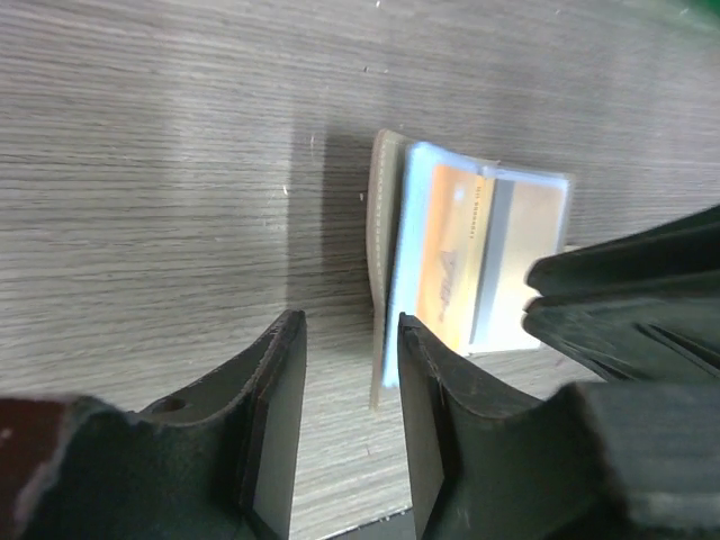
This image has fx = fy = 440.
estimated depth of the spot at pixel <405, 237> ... 6.5 in.
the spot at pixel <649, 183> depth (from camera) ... 11.4 in.
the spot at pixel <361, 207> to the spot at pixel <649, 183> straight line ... 8.5 in.
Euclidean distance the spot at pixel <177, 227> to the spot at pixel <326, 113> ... 2.9 in.
